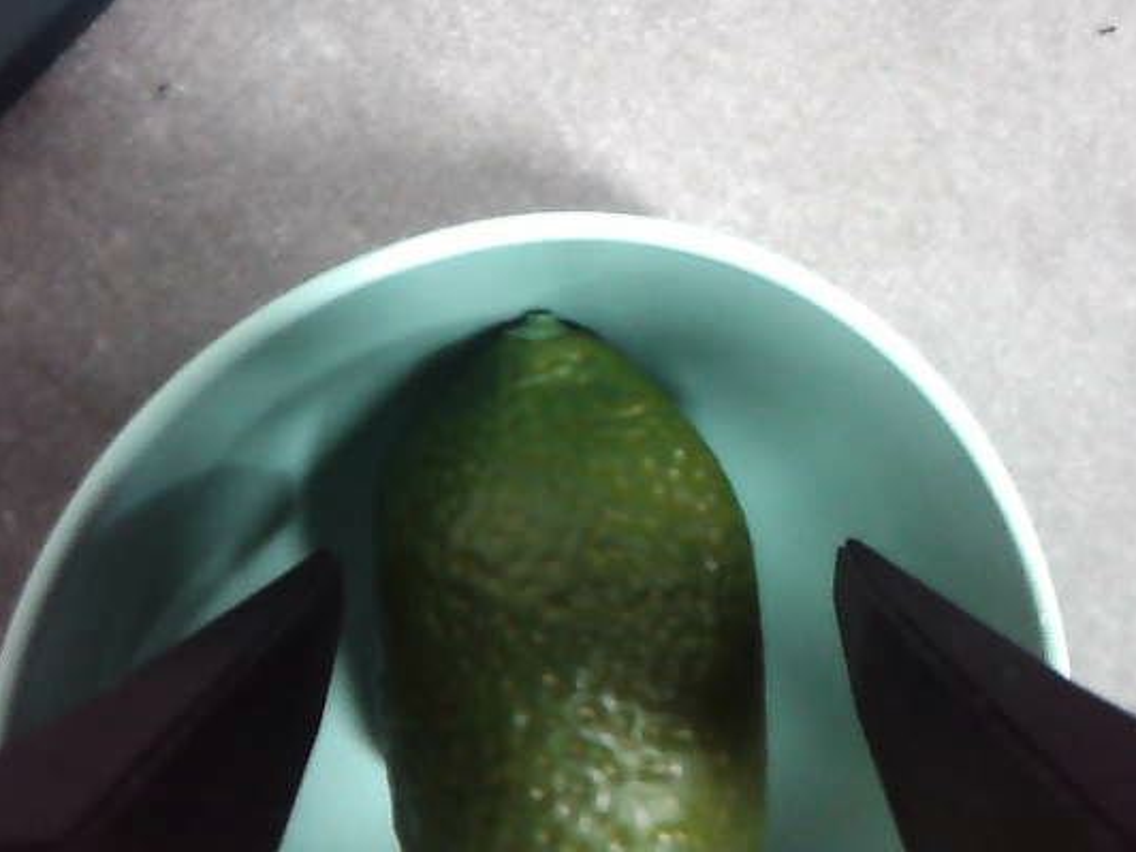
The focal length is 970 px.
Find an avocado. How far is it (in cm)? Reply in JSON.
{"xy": [569, 579], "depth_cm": 10.7}
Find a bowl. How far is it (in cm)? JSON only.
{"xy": [242, 468], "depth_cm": 12.4}
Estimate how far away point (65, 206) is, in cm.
15.2
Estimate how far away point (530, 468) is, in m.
0.113
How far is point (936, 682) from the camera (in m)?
0.092
